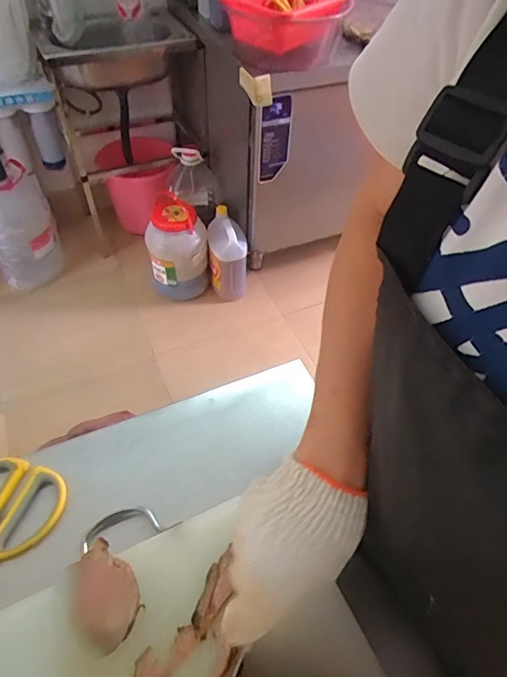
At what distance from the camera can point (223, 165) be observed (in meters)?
1.748

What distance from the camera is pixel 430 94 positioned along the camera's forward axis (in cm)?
21.2

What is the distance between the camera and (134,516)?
459 mm

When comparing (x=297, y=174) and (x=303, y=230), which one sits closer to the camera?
(x=297, y=174)

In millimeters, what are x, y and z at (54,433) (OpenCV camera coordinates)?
(-624, 297, 1421)

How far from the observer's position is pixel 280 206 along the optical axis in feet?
5.000

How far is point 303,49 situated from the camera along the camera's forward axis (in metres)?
1.201

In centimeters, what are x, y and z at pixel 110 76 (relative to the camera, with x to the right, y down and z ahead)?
(-47.9, -88.0, 152.0)

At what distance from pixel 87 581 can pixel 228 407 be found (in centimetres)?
22.0

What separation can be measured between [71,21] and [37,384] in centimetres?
117.2

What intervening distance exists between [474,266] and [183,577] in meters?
0.373

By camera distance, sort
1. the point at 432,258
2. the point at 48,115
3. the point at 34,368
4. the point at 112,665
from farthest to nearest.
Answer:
the point at 48,115, the point at 34,368, the point at 112,665, the point at 432,258

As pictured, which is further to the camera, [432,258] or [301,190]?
[301,190]

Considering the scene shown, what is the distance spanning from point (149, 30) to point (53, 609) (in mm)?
1786

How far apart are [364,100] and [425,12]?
52 millimetres

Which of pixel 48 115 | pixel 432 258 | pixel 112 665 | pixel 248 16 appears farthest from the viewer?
pixel 48 115

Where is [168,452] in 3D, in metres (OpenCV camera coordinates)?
(-0.095, 0.127, 0.506)

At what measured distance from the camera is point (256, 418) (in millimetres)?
532

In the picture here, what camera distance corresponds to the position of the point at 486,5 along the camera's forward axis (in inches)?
6.63

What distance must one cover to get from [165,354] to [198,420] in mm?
1065

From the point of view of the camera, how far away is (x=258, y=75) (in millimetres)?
1158

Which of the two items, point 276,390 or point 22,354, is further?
point 22,354

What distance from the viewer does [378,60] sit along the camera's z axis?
24.4 centimetres
